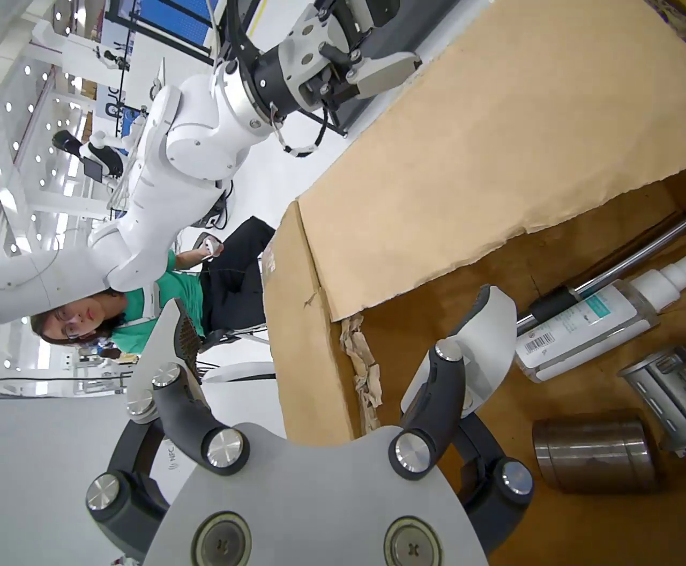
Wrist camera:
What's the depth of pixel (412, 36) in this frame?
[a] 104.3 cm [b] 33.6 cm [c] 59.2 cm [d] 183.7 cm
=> a
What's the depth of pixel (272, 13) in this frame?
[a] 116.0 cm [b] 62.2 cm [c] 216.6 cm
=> c
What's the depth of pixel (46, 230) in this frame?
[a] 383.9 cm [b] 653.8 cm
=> a
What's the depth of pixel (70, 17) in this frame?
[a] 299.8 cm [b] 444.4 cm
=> a
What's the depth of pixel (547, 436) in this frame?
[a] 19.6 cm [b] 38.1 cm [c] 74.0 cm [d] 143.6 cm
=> a
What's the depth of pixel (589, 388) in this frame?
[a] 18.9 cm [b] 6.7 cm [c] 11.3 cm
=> a
